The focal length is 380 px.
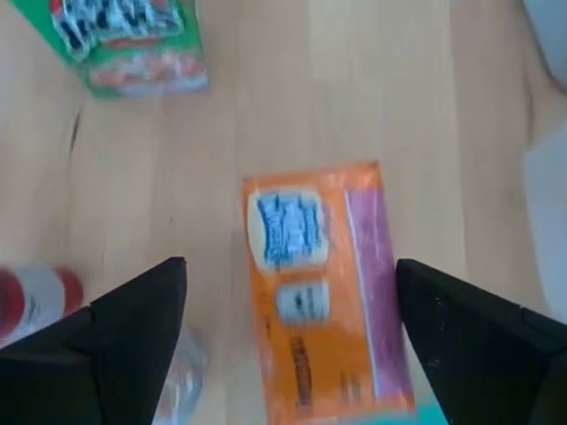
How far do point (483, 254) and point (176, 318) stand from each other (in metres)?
0.204

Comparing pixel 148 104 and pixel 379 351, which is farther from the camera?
pixel 148 104

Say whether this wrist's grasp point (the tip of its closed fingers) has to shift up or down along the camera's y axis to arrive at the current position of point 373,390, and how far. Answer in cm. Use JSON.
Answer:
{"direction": "down", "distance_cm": 2.7}

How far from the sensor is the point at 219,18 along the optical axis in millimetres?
245

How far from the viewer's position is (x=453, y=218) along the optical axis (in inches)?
9.41

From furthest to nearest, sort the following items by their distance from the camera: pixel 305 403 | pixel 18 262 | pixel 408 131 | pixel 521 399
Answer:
pixel 408 131
pixel 18 262
pixel 305 403
pixel 521 399

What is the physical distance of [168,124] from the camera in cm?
23.2

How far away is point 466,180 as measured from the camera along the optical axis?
0.800ft

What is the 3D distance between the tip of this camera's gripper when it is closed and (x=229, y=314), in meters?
0.121

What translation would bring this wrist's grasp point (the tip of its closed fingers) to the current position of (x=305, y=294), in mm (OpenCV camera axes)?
(2, 3, -10)

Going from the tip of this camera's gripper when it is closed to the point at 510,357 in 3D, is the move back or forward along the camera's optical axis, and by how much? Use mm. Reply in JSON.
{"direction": "back", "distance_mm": 42}

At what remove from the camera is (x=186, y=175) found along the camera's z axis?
0.747 ft

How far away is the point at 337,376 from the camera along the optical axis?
3.84 inches

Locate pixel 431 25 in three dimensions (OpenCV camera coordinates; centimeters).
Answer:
(9.8, -12.4, 25.9)

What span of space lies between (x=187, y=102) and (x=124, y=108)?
0.039 meters

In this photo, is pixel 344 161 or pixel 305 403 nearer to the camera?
pixel 305 403

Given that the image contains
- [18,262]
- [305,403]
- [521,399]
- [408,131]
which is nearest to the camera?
[521,399]

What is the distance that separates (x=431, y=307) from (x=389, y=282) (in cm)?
1.5

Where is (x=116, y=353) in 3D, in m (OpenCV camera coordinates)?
(-0.029, 0.024, 0.064)

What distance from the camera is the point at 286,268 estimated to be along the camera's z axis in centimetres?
10.1

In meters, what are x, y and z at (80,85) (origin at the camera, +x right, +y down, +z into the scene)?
(-0.126, -0.079, 0.230)

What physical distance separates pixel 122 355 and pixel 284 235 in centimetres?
5.0

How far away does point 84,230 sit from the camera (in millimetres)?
217

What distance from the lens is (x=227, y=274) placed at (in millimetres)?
221

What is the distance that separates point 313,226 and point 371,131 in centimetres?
15.7

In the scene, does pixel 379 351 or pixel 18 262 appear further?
pixel 18 262

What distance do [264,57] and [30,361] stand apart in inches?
9.19
